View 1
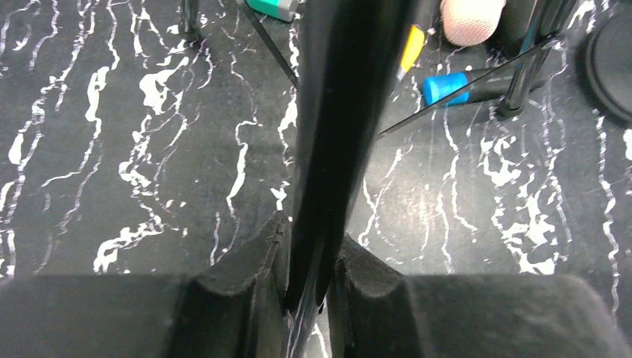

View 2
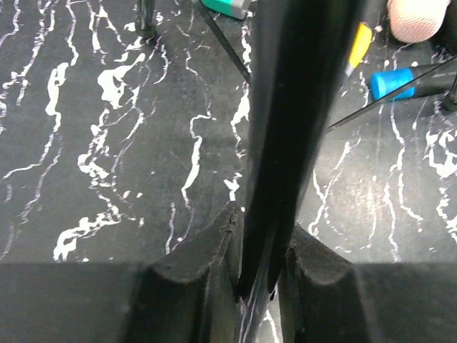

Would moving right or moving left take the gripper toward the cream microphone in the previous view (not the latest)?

Right.

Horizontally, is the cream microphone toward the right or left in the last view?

Right.

